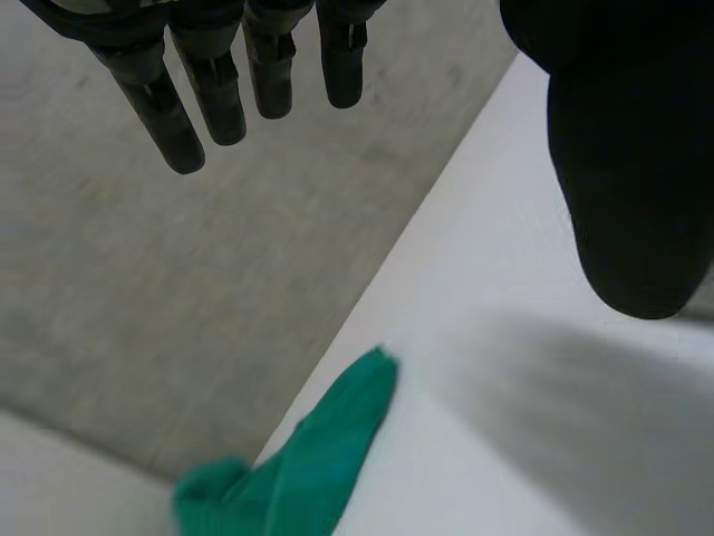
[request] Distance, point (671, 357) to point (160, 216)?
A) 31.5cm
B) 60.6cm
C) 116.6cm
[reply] B)
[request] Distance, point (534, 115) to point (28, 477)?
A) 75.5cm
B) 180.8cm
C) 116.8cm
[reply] A)
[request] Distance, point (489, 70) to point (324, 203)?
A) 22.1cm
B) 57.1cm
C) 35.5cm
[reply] C)
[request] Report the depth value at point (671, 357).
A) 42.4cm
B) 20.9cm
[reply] B)
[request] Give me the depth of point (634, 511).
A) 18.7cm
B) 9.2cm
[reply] A)
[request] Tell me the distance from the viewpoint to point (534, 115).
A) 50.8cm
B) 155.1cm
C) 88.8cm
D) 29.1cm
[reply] A)
